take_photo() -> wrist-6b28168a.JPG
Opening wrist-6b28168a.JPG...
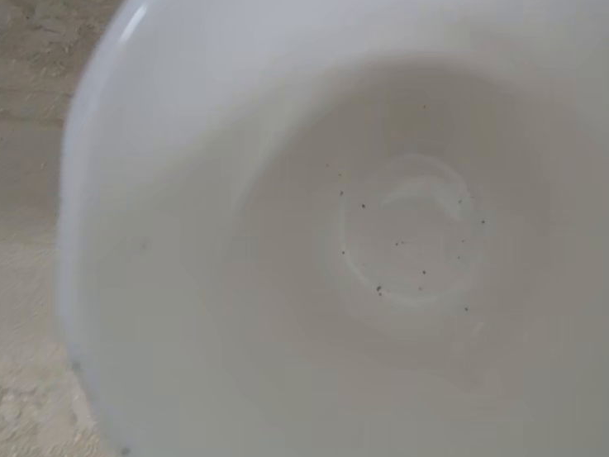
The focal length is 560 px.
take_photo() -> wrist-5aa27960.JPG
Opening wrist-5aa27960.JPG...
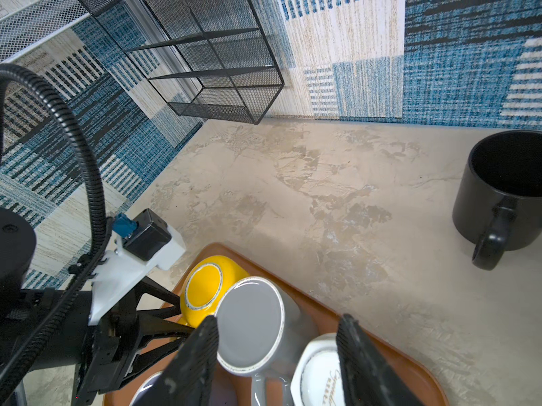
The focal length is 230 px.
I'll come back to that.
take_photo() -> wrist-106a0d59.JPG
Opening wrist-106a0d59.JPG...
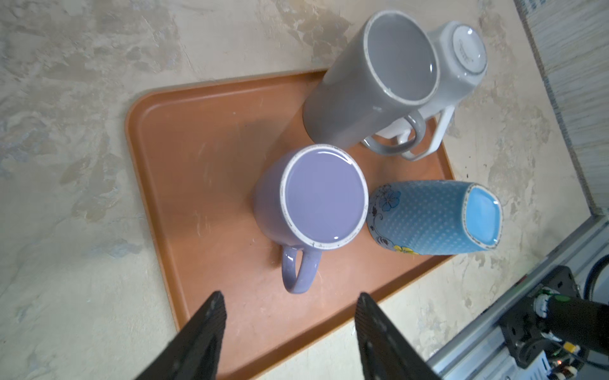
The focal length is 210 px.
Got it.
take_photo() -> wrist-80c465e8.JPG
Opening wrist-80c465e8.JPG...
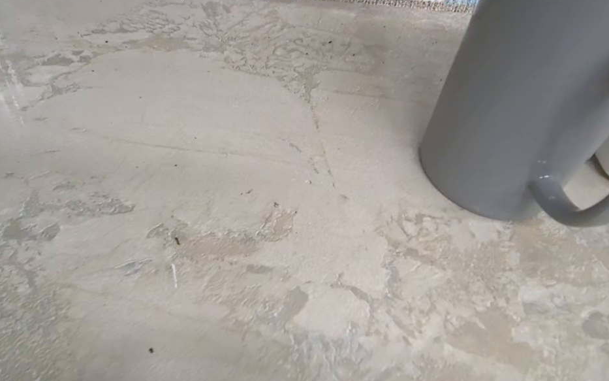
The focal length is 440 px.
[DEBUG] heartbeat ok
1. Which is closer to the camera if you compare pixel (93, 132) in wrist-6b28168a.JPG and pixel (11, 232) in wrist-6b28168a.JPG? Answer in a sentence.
Pixel (93, 132) in wrist-6b28168a.JPG sits closer.
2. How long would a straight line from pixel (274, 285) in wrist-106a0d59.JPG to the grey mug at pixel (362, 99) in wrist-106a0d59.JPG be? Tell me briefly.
Roughly 188mm.
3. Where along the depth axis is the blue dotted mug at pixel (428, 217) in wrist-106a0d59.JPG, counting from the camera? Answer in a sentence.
That's 196mm.
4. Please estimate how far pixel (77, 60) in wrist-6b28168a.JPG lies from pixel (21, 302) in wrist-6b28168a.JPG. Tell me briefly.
Estimated: 91mm.
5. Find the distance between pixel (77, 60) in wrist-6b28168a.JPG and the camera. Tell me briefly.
240mm, roughly.
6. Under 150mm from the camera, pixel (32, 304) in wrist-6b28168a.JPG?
No.
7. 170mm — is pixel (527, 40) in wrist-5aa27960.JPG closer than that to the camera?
No.
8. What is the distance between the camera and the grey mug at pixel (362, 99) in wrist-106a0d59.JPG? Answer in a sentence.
That's 169mm.
